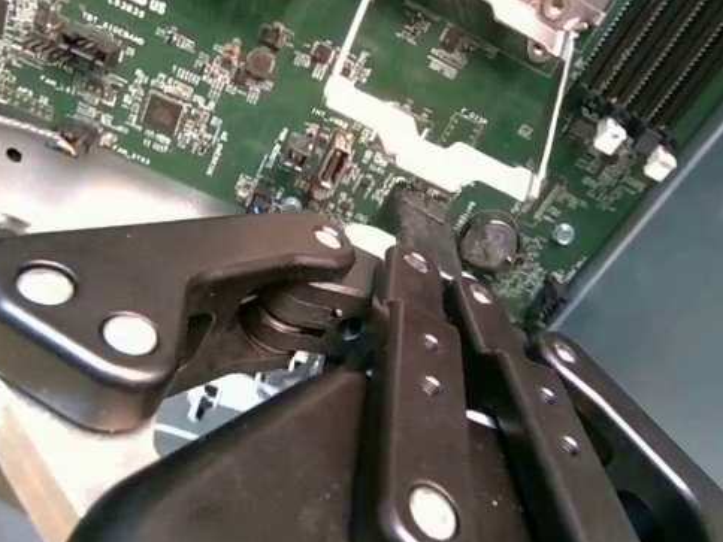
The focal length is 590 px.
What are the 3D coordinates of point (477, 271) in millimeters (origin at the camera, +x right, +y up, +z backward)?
(45, 0, -231)

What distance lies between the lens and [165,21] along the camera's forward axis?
182 mm

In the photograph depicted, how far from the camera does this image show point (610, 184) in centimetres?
21.0

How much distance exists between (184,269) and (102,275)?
1.2 cm

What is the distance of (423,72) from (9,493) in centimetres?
16.0

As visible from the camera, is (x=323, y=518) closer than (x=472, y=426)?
Yes

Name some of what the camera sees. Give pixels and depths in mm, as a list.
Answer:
- cpu cover (478,170): 151 mm
- round coin battery (489,239): 216 mm

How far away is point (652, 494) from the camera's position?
0.326 feet

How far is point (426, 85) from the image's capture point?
192 mm

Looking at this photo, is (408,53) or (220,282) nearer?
(220,282)

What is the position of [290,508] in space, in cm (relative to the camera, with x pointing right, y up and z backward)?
(-0.7, -2.5, -6.3)

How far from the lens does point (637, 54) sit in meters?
0.181

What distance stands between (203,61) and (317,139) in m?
0.044

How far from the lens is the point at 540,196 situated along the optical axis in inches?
8.39

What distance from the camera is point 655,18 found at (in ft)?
0.581

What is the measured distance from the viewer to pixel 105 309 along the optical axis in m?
0.072

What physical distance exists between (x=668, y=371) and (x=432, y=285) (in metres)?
0.098

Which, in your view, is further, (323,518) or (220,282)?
(220,282)
